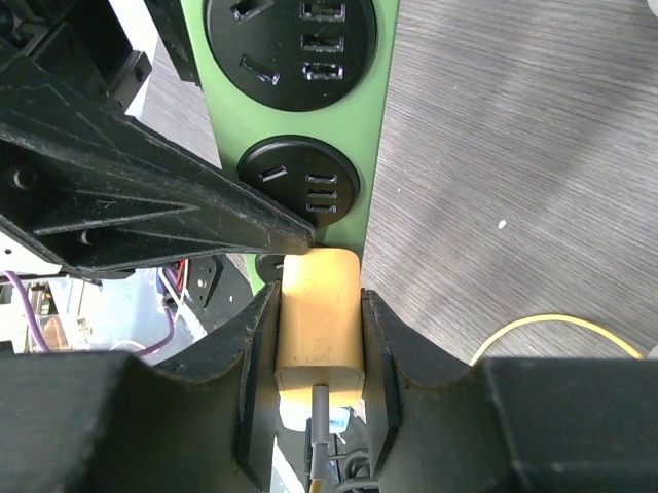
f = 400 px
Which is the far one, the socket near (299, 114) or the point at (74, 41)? the point at (74, 41)
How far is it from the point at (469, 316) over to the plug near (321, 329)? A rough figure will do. 170 mm
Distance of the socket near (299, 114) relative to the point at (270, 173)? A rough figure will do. 20 mm
